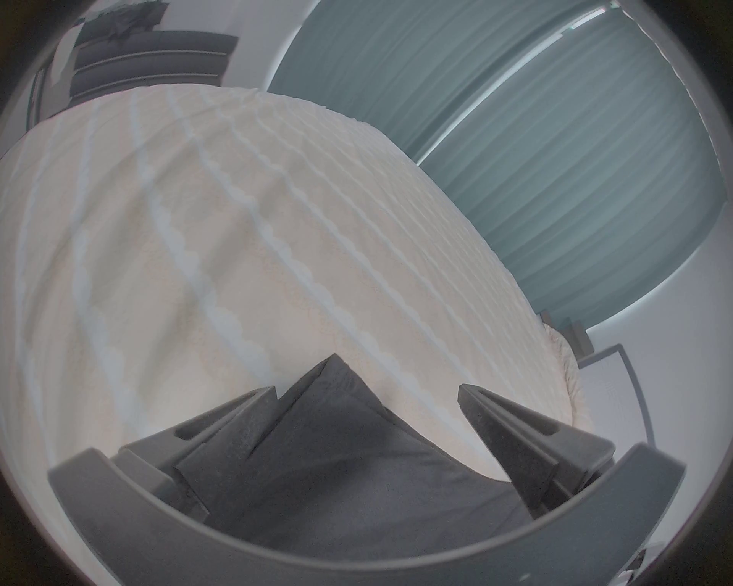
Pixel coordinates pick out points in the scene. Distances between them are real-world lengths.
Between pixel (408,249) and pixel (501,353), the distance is 28cm.
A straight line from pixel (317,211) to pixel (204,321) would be 17cm long.
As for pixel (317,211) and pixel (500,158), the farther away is pixel (500,158).
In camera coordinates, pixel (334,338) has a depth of 15cm.
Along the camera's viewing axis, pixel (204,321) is 10cm out.
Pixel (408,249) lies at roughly 31cm from the camera.
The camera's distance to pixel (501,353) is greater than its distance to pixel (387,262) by 9cm.
